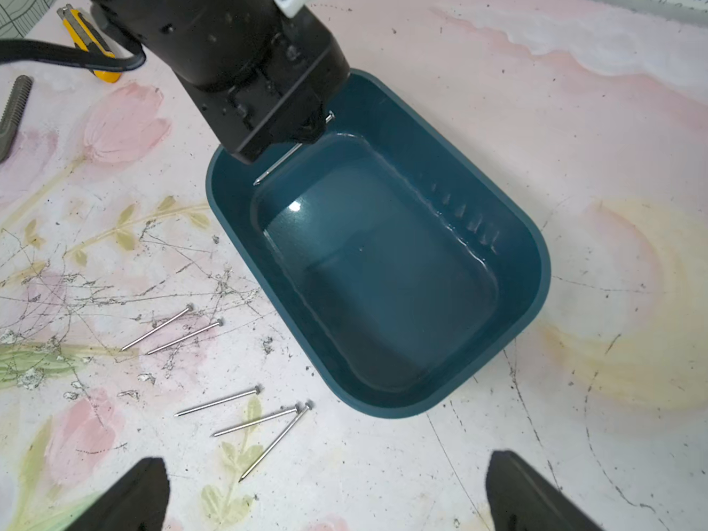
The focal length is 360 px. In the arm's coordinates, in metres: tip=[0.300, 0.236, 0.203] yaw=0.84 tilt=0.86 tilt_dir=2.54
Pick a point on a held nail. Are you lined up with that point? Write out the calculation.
Held nail: at (278, 163)
Where the gripper would land, going straight down: (361, 443)
Gap right in the image ≈ -0.073 m
Gap up in the image ≈ 0.231 m
Image right, in the arm's axes = (cos(yaw), sin(yaw)) = (cos(0.84), sin(0.84)) = (0.667, 0.745)
Image up, in the arm's axes = (-sin(yaw), cos(yaw)) = (-0.745, 0.667)
Move = gap right × image right + gap up × image up = -0.073 × (0.667, 0.745) + 0.231 × (-0.745, 0.667) = (-0.221, 0.100) m
Target = tip + move = (0.300, 0.236) + (-0.221, 0.100) = (0.079, 0.336) m
Length of the move = √((-0.221)² + 0.100²) = 0.243 m
Lined up (within 0.02 m)? 0.243 ≥ 0.02, so no
